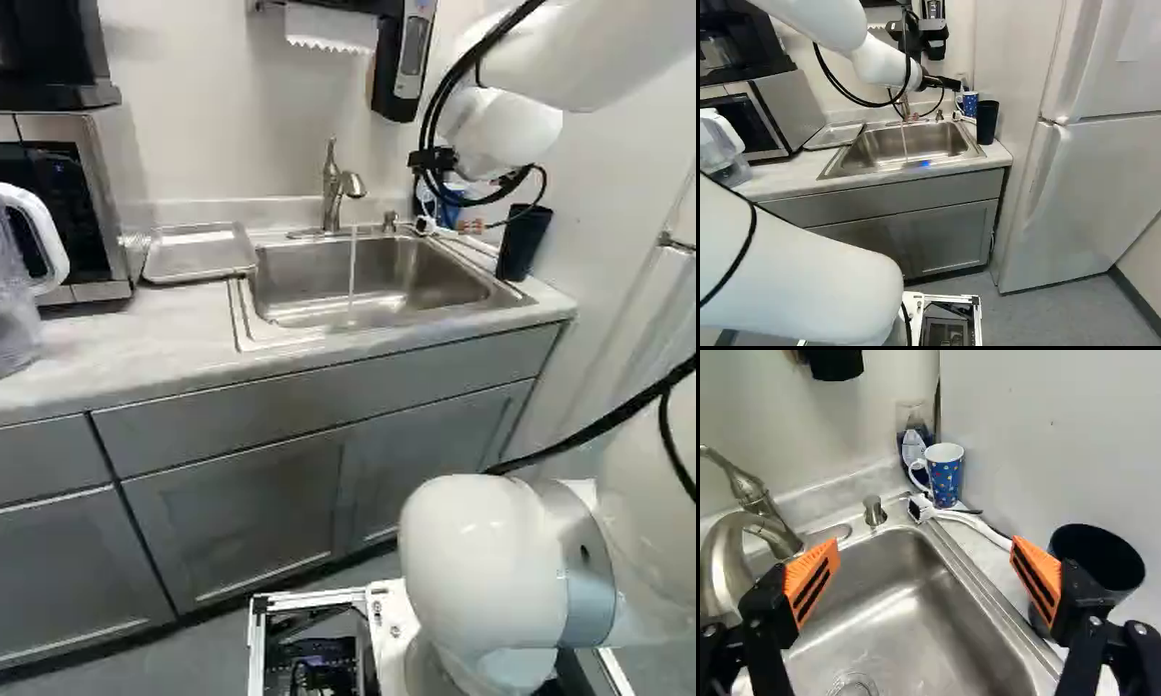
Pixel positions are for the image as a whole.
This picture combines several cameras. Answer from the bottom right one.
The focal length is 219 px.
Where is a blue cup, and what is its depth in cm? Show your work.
Position in the image: (946, 481)
Opposite edges: (932, 497), (937, 443)
Size in the image = √((937 − 932)² + (497 − 443)²) = 54 px
Actual size ≈ 12.8 cm
Depth = focal length × actual size / size in the image = 219 × 12.8 / 54 = 51.9 cm
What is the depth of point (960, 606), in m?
0.426
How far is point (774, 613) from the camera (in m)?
0.109
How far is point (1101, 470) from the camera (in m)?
0.261
